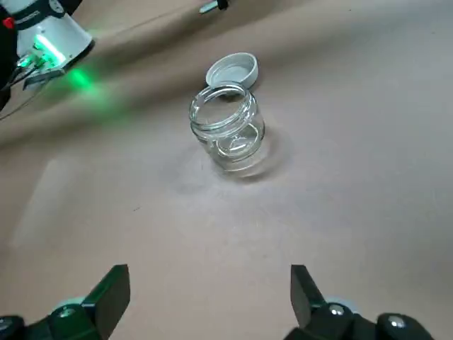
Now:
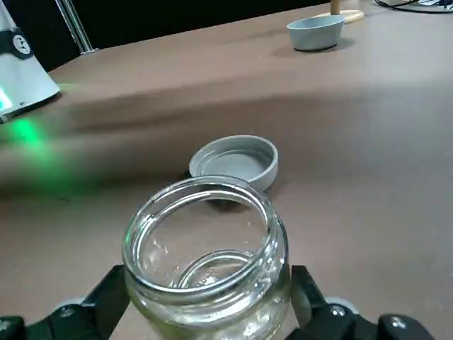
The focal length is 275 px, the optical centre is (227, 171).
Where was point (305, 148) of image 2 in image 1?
[276, 54]
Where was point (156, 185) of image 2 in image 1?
[187, 96]
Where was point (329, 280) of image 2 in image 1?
[279, 121]
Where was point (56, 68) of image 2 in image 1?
[71, 14]
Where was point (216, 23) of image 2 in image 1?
out of view
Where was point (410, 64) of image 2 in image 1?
out of view
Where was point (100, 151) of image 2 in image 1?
[145, 82]
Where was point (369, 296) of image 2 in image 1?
[295, 124]
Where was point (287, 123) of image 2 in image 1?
[266, 37]
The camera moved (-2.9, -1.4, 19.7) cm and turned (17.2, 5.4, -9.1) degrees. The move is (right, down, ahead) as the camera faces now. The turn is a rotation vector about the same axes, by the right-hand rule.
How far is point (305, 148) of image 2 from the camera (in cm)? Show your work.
Match in image 1: (276, 54)
Lens distortion: small
Without the rotation = (276, 54) rotated by (-17.2, -5.4, 9.1) degrees = (257, 150)
Parallax in x = 257 - 305 = -48 px
Pixels from centre = 257 - 227 = 30 px
Depth = (focal length * move right - pixels from centre * move ahead) / parallax = (275 * (-2.9) - 30 * 19.7) / (-48) = (-797.5 - 591) / (-48) = -1388.5 / (-48) = 28.9 cm
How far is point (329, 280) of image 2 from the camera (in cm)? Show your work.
Match in image 1: (279, 121)
Lens distortion: small
Without the rotation = (279, 121) rotated by (-17.2, -5.4, 9.1) degrees = (253, 211)
Parallax in x = 253 - 329 = -76 px
Pixels from centre = 253 - 227 = 26 px
Depth = (focal length * move right - pixels from centre * move ahead) / parallax = (275 * (-2.9) - 26 * 19.7) / (-76) = (-797.5 - 512.2) / (-76) = -1309.7 / (-76) = 17.2 cm
